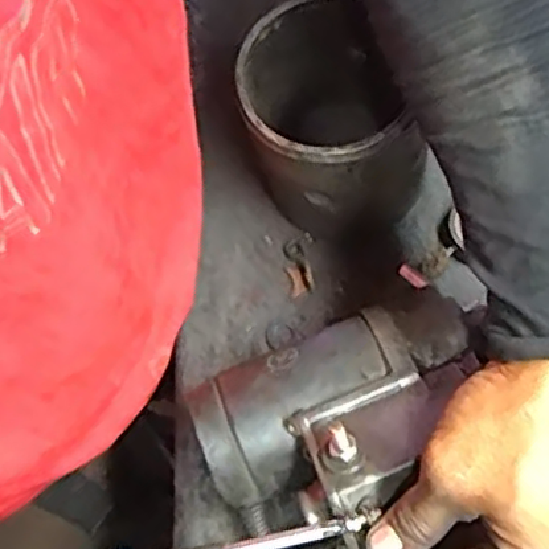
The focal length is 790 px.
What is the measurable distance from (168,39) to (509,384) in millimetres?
204

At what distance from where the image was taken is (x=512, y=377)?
1.009ft

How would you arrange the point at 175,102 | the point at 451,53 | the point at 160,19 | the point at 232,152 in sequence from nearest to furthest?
1. the point at 451,53
2. the point at 160,19
3. the point at 175,102
4. the point at 232,152

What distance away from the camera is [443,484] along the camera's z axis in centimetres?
31.3

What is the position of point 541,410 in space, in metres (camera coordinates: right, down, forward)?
(0.103, 0.053, 0.298)

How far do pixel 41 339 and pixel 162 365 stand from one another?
0.16m

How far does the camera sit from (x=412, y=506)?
1.112 ft

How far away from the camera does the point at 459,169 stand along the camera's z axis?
1.058ft

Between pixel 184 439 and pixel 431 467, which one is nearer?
pixel 431 467

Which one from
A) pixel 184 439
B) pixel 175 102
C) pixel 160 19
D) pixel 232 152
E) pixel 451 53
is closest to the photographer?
pixel 451 53

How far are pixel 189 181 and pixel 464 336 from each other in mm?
183

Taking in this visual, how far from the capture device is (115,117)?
0.37 m

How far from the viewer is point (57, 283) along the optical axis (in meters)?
0.36

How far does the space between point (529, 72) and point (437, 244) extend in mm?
232

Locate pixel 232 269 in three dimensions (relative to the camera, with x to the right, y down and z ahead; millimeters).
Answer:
(-27, -4, 539)

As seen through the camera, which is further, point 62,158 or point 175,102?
point 175,102

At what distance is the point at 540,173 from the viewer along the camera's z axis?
0.30 meters

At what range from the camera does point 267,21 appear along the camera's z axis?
46.3 centimetres

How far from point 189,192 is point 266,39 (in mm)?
101

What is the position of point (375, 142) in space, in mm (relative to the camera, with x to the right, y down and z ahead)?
(55, -71, 425)

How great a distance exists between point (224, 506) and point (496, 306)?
0.23 meters

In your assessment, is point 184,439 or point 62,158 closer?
point 62,158

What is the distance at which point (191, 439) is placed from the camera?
50.1 cm
